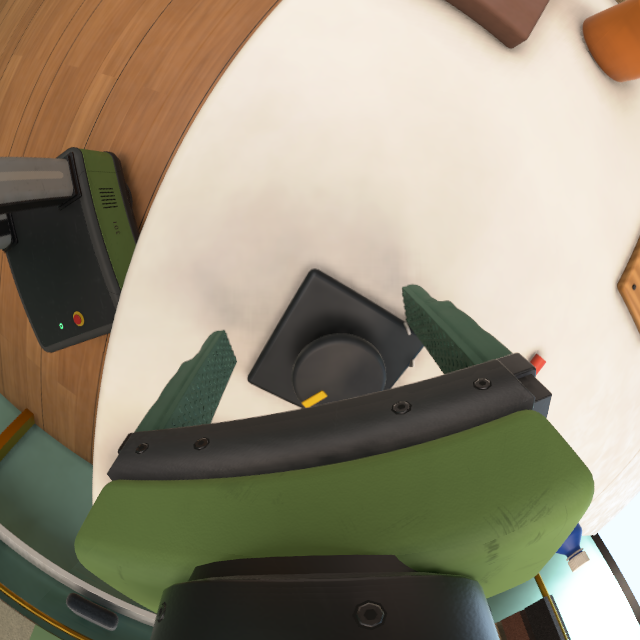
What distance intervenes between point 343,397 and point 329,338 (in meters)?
0.044

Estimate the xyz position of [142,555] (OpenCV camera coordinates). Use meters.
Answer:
(-0.033, 0.044, 0.039)

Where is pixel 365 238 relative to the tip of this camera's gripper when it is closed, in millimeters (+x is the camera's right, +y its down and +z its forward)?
(33, -59, 14)

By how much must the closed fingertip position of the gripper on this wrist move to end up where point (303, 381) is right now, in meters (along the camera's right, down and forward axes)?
(-0.008, 0.037, 0.012)

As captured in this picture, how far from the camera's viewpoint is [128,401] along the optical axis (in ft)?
0.811

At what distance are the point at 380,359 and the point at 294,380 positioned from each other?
0.058 metres

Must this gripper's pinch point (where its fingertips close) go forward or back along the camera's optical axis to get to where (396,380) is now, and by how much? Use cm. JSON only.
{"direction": "forward", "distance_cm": 4.5}

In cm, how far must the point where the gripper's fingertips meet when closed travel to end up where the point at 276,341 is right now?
4.2

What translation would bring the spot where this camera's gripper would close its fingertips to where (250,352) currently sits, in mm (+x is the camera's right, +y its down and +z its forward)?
(-51, 21, 43)

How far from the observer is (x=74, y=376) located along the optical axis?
1.117 metres

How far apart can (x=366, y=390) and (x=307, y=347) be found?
50 millimetres

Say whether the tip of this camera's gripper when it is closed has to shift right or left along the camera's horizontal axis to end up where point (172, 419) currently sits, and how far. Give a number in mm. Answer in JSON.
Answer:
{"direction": "left", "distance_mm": 55}

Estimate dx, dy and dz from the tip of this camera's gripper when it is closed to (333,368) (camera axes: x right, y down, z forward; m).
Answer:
(0.011, 0.027, 0.009)

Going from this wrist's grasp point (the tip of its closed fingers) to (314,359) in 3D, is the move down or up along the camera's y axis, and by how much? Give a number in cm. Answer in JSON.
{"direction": "down", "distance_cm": 2.1}

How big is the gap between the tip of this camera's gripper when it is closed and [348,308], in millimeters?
33

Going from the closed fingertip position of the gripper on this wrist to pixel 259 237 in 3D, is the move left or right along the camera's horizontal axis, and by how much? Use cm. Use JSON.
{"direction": "left", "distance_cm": 3.8}

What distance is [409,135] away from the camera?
0.568ft

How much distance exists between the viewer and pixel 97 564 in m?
0.037

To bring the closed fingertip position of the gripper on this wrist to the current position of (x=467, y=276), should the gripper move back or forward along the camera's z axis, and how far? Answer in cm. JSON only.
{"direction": "forward", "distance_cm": 2.5}

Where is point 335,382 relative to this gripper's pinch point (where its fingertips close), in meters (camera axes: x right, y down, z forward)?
(0.013, 0.038, 0.013)
